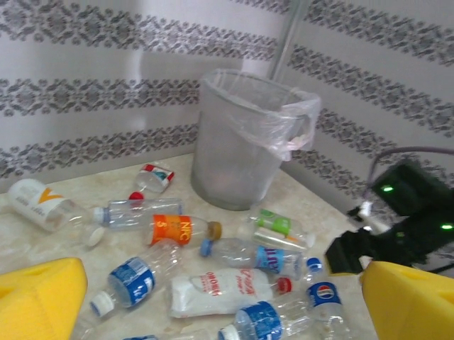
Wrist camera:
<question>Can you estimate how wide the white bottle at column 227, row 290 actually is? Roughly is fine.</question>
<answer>~7 cm</answer>
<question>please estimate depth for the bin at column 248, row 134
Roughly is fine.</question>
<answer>~56 cm</answer>
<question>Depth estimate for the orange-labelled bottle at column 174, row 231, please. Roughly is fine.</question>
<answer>~53 cm</answer>
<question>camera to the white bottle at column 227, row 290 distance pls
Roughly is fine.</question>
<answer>~47 cm</answer>
